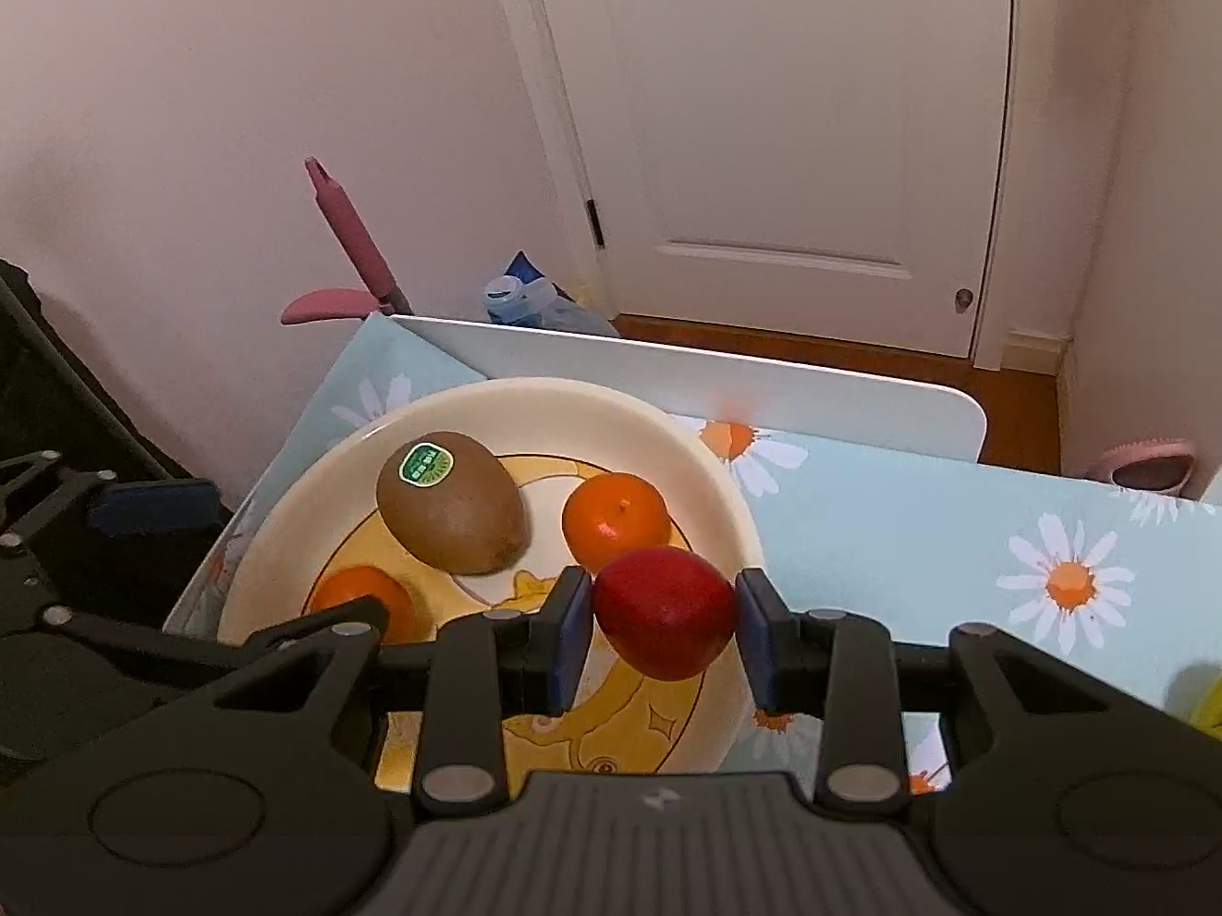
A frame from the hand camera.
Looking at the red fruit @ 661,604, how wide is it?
0.03 meters
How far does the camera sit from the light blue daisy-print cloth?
0.20 meters
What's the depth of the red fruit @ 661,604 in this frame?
0.13 meters
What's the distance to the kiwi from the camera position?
0.24 meters
